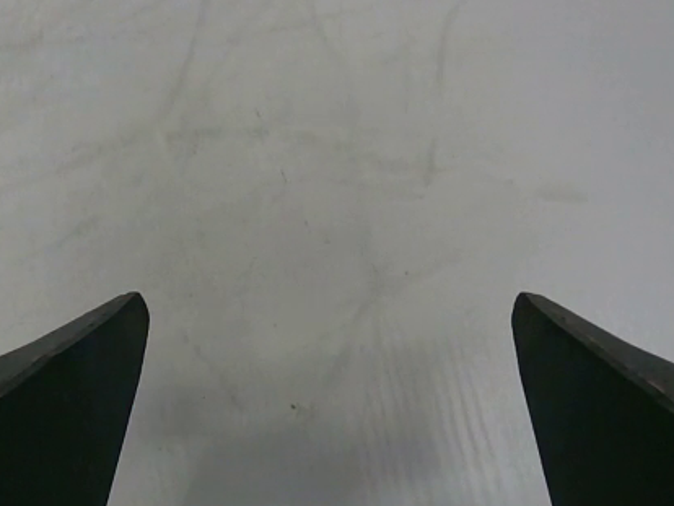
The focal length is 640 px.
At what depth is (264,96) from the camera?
0.253 meters

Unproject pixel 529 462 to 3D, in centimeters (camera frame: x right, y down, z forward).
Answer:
(6.4, 6.9, 21.0)

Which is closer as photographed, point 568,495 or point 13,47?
point 568,495

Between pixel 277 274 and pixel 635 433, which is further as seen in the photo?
pixel 277 274

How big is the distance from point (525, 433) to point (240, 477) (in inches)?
3.76

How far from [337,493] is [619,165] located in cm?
16.1

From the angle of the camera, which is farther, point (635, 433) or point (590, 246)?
point (590, 246)

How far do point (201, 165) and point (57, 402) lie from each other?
15.1 centimetres

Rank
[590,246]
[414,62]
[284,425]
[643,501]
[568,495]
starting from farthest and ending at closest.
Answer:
[414,62], [590,246], [284,425], [568,495], [643,501]

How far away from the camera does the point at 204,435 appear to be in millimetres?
212

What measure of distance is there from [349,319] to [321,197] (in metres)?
0.048

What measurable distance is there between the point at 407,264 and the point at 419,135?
0.053 metres

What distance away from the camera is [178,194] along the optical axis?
239mm

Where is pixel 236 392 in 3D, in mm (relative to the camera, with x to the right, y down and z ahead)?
(-34, 47, 216)

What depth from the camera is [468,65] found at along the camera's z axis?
0.259 metres

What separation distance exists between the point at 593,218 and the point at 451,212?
53mm

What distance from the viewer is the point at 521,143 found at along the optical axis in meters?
0.248

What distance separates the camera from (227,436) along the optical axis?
0.212 metres

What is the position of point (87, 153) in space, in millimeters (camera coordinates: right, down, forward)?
(-97, -39, 244)

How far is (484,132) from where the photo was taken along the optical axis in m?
0.249

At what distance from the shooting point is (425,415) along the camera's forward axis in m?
0.215

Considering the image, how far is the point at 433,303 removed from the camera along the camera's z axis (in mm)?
227

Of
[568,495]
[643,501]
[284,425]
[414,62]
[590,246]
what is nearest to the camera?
[643,501]
